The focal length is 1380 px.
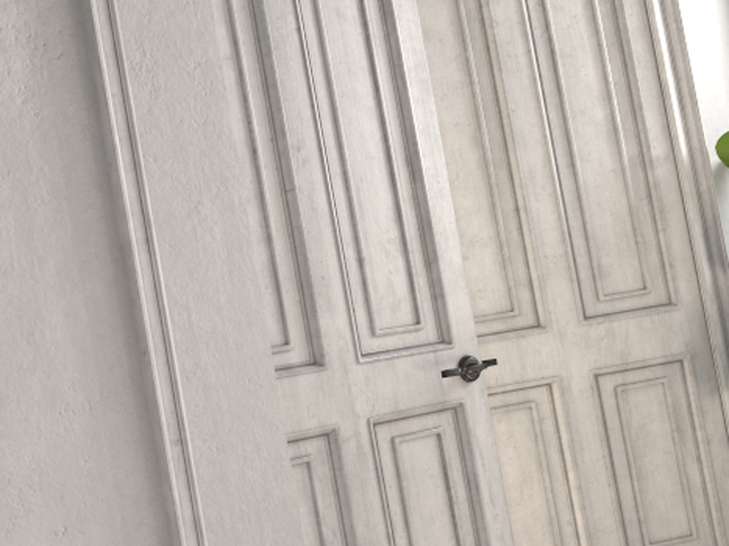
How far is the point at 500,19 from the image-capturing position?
4839mm

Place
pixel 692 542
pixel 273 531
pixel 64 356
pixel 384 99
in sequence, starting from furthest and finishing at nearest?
1. pixel 692 542
2. pixel 384 99
3. pixel 273 531
4. pixel 64 356

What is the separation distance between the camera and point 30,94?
3380 millimetres

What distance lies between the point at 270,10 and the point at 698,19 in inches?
75.3

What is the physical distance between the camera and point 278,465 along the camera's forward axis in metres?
3.68

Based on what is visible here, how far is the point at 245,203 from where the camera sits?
12.5ft

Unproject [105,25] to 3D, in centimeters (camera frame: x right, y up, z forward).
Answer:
(-67, 64, 355)

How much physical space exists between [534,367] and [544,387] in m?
0.08

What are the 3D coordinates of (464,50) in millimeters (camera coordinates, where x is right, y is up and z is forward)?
(336, 759, 4812)

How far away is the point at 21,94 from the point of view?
11.0 feet

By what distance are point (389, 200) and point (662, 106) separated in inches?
52.2

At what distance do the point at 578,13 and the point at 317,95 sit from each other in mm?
1332

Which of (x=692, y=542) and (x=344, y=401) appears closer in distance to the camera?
(x=344, y=401)

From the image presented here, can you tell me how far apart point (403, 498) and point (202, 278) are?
2.96 feet

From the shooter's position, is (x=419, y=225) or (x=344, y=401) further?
(x=419, y=225)

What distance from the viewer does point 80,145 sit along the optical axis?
3447 millimetres

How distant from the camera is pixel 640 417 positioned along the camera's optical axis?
4.85 meters

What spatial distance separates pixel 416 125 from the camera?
4216 mm

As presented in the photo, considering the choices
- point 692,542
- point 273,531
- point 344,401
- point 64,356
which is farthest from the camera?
point 692,542

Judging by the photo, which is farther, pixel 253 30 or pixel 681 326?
pixel 681 326

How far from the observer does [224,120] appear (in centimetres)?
375

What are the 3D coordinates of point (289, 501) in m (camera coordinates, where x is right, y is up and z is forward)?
(-0.20, -0.61, 3.68)

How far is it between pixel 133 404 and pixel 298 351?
1.90 ft
